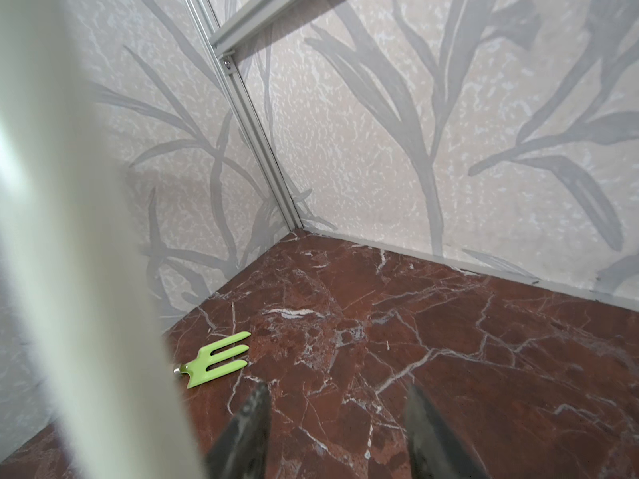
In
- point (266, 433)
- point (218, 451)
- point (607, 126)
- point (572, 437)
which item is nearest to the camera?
point (218, 451)

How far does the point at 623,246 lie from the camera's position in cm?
26.6

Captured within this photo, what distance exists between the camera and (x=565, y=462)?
19.4 cm

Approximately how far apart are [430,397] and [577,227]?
24.4 centimetres

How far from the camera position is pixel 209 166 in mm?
588

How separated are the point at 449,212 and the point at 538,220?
0.358ft

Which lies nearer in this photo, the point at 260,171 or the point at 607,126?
the point at 607,126

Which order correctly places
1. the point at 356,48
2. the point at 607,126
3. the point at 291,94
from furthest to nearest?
the point at 291,94 > the point at 356,48 > the point at 607,126

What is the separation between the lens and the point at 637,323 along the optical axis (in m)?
0.245

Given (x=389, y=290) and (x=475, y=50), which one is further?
(x=389, y=290)

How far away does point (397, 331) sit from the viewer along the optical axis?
34.2cm

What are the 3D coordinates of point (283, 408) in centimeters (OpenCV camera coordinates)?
(-4.1, 18.6, 32.0)

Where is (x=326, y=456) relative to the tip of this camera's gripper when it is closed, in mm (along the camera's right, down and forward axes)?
(1, 148, 168)

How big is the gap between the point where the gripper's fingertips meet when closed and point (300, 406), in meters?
0.256

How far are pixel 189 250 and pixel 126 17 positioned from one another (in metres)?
0.388

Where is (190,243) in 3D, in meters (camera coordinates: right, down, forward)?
(-0.270, 0.008, 0.588)

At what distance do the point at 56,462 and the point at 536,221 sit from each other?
0.695m

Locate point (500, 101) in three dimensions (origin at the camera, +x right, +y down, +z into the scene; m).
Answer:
(0.198, -0.140, 0.281)

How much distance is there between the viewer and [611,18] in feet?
0.661

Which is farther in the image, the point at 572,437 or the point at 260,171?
the point at 260,171

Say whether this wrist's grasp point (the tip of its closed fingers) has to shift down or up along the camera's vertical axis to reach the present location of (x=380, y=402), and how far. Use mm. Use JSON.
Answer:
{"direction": "down", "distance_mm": 111}

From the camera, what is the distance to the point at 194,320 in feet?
1.750

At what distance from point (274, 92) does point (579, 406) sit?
58.9 cm

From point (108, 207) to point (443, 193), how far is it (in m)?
0.403

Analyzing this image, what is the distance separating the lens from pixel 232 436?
7.0 cm

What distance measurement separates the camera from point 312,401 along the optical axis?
0.313 meters

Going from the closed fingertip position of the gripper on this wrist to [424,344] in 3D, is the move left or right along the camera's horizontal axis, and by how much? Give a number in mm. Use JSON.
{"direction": "right", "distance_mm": 120}
